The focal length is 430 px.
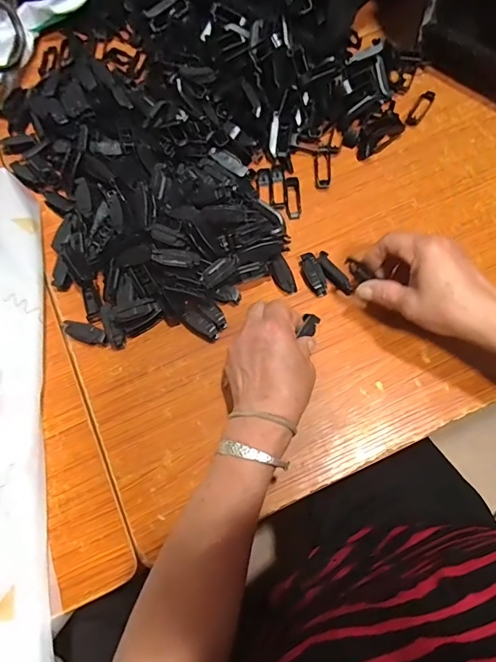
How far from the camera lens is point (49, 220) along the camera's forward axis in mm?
538

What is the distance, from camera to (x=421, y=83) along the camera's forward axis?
567mm

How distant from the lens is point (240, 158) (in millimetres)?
535

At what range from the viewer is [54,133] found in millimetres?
567

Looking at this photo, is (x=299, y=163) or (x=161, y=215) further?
(x=299, y=163)

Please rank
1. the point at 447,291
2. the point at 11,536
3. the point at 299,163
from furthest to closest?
the point at 299,163, the point at 11,536, the point at 447,291

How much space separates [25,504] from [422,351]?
1.360ft

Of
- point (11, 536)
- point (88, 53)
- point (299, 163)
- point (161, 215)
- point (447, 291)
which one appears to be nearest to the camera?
point (447, 291)

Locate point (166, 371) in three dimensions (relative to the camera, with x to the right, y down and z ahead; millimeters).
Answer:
(-85, 44, 460)

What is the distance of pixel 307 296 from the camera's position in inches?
18.74

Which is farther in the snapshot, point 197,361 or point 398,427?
point 197,361

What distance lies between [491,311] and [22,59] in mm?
659

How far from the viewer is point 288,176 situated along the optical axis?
53.0cm

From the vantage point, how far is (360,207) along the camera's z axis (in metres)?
0.512

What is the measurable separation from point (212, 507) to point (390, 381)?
21.9cm

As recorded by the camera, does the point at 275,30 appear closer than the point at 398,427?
No

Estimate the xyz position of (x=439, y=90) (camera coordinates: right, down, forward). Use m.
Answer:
(0.241, -0.300, 0.554)

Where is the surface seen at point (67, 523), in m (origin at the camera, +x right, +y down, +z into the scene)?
(-0.171, 0.184, 0.411)

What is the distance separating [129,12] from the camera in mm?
634

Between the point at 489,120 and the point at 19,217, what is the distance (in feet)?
1.848

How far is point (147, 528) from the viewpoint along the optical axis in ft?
1.324

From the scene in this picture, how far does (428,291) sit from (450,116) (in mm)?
311

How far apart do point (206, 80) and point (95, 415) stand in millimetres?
413
